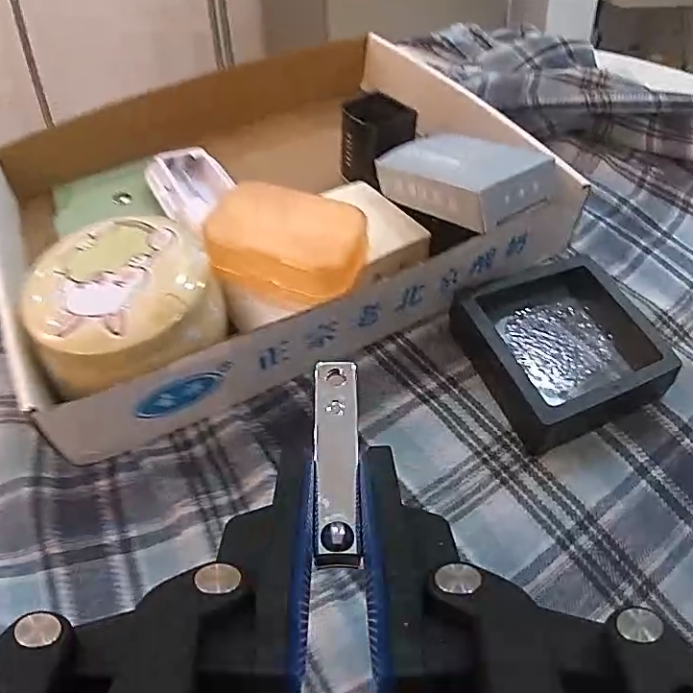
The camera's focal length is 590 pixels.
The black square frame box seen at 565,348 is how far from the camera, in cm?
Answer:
22.6 centimetres or so.
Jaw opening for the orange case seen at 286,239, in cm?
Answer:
Somewhere near 6.2 centimetres.
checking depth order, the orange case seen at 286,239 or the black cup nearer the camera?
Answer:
The orange case is closer.
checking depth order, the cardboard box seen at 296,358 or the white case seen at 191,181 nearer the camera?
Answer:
Closer: the cardboard box
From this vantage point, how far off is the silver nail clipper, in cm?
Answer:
It's 12.3 centimetres away.
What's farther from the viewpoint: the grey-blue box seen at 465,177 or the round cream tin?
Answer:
The grey-blue box sits farther back.
